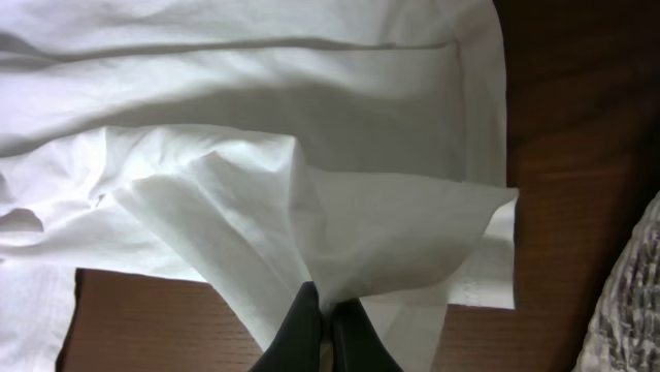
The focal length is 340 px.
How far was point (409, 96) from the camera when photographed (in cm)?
17.1

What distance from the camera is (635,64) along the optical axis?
0.489ft

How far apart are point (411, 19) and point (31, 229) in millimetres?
273

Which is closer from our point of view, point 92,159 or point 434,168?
point 434,168

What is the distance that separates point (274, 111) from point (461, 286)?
139mm

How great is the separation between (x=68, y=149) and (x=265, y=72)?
0.136m

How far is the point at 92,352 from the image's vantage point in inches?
9.56

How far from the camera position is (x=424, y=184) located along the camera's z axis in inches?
6.71

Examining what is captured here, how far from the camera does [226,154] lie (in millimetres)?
191

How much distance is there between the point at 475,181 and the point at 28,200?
0.275 m

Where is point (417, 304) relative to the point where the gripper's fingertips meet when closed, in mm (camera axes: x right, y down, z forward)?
(49, 29, 84)

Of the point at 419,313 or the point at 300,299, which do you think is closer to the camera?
the point at 300,299

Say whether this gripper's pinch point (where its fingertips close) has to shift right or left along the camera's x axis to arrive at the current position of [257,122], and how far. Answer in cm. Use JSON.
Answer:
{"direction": "left", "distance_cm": 4.0}

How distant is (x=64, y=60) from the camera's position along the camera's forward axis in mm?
214

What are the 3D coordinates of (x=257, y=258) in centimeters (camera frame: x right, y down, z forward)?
(-4.1, 4.4, 19.8)

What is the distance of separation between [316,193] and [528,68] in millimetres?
122

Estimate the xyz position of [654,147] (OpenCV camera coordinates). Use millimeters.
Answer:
(149, -17, 151)

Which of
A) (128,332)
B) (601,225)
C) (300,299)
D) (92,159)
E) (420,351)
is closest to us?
(300,299)

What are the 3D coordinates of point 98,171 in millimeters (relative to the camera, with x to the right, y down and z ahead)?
(-143, -9, 207)

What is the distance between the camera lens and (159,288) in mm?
222

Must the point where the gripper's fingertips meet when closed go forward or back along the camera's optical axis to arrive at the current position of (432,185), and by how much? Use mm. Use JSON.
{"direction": "forward", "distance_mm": 75}

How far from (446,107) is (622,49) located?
79 mm

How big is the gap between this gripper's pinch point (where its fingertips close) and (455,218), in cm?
10.0

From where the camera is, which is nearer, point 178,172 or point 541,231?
point 541,231

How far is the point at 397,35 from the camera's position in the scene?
0.557ft

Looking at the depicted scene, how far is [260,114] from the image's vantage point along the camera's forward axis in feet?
0.627

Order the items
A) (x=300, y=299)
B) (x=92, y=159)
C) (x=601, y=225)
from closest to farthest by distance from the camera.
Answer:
(x=300, y=299), (x=601, y=225), (x=92, y=159)
